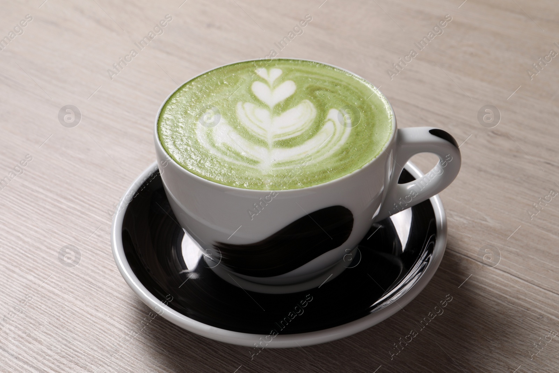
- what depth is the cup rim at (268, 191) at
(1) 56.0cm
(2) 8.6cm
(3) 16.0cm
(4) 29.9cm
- (4) 29.9cm
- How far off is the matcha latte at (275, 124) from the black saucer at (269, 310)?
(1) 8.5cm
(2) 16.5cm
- (1) 8.5cm
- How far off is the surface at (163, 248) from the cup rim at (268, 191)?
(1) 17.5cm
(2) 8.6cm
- (2) 8.6cm
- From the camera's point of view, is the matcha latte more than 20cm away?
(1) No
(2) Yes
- (2) Yes
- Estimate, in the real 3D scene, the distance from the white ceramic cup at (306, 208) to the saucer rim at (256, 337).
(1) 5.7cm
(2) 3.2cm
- (1) 5.7cm
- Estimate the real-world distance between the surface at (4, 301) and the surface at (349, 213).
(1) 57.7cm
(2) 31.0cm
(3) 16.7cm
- (3) 16.7cm
